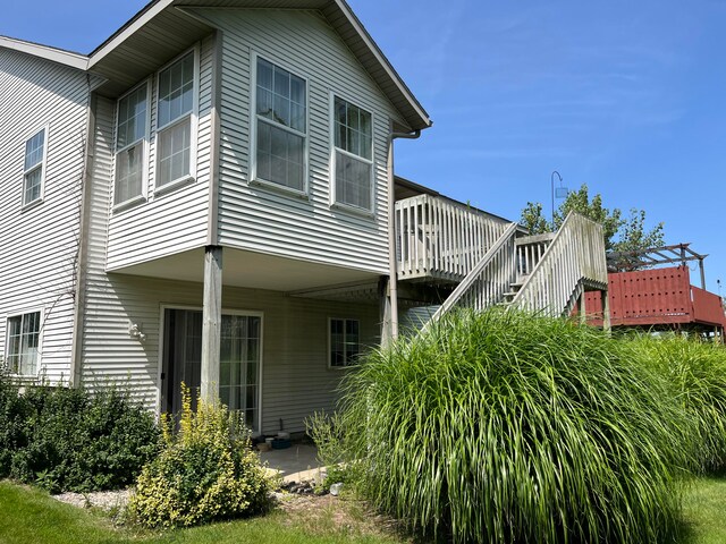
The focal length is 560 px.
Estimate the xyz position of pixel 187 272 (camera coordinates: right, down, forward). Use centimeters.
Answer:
(-257, 1, 816)

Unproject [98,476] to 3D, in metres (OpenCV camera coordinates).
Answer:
(-2.98, 2.30, 6.26)

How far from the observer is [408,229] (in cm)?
881

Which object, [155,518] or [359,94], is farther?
[359,94]

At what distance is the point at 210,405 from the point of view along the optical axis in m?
5.89

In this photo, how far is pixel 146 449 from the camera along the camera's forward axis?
6547 millimetres

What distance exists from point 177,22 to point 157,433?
5009 millimetres

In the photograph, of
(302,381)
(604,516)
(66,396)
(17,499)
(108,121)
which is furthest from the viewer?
(302,381)

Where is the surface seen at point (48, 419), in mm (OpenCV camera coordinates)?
(-3818, 1796, 6750)

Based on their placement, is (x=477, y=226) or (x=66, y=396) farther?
(x=477, y=226)

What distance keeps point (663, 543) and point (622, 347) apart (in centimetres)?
162

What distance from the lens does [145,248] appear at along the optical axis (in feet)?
23.9

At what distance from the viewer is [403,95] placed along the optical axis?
31.5 ft

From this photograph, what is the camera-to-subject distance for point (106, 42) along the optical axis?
23.9ft

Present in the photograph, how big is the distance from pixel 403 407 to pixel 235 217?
10.8ft

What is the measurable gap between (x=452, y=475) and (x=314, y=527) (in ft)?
5.31

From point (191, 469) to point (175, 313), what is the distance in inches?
159

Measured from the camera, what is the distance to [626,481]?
4.11 meters

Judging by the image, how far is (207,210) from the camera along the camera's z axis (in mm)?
6438

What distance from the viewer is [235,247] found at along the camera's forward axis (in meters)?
6.62

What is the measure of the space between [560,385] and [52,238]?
25.0 feet

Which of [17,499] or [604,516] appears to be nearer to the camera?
[604,516]

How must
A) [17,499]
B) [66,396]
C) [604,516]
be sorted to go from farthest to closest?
[66,396]
[17,499]
[604,516]
